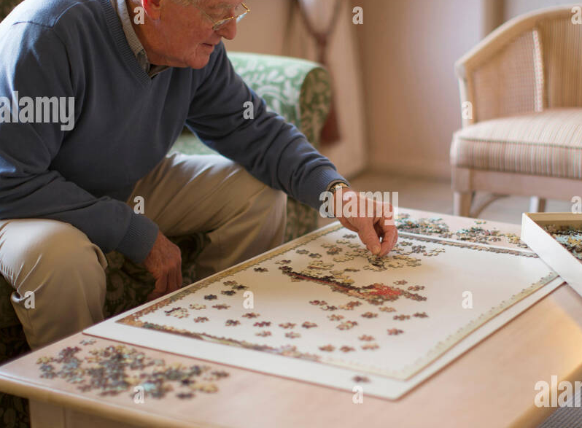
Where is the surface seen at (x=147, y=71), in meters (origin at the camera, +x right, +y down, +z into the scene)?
(-0.29, -0.29, 2.07)

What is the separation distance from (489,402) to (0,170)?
101 centimetres

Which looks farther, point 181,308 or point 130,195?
point 130,195

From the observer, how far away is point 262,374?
1430 mm

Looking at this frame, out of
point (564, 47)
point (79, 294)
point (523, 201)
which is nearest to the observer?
point (79, 294)

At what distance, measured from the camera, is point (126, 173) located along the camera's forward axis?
2.16m

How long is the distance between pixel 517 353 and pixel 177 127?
1.04 metres

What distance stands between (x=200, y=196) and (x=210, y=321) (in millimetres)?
742

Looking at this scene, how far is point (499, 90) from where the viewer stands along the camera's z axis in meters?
3.24

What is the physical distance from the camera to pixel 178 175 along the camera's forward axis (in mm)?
2378

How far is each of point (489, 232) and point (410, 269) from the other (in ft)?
1.04

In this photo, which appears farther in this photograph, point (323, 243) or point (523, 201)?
point (523, 201)

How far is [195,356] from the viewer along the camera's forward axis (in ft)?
4.90

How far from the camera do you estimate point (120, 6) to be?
2005 mm

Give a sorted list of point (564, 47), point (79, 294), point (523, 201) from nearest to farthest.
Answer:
point (79, 294)
point (564, 47)
point (523, 201)

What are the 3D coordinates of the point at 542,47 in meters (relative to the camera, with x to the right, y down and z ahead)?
(0.84, -0.56, 3.30)

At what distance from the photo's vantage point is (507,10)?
4.26 meters

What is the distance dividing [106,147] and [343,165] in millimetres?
2421

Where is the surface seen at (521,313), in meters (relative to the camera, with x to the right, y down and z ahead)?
(0.39, 0.17, 1.66)

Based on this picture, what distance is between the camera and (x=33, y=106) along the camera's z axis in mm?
1868

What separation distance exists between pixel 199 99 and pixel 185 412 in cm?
111

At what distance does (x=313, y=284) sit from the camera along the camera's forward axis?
1.81 metres

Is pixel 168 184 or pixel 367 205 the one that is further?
pixel 168 184
